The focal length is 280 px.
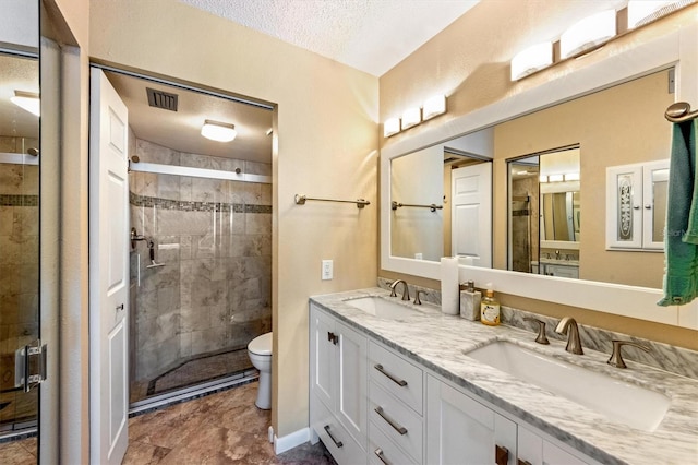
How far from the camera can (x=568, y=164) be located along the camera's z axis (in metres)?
1.10

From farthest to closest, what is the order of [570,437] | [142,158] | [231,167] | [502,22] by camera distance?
[231,167] → [142,158] → [502,22] → [570,437]

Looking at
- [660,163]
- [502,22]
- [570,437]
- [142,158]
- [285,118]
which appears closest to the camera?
[570,437]

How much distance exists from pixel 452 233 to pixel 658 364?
0.90 m

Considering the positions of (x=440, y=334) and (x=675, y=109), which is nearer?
(x=675, y=109)

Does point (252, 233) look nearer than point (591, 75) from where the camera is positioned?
No

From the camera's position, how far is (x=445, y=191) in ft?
5.32

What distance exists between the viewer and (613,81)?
964mm

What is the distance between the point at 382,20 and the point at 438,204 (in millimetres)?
1075

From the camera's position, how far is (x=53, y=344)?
111cm

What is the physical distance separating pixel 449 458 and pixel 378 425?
38 centimetres

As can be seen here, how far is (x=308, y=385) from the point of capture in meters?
1.78

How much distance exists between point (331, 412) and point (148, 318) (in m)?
2.06

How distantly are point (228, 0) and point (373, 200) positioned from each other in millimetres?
1390

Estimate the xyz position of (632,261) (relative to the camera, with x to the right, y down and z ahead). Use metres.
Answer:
(0.96, 0.10, 0.94)

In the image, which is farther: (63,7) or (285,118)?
(285,118)

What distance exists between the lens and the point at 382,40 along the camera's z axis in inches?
67.0

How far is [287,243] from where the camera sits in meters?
1.71

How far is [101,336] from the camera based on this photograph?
1274 mm

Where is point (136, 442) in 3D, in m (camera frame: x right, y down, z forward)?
(-1.31, 1.30, 1.71)

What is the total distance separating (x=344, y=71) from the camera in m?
1.92

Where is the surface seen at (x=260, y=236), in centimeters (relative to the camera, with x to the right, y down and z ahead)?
(-106, 5, 330)

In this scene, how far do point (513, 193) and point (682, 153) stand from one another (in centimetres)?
62
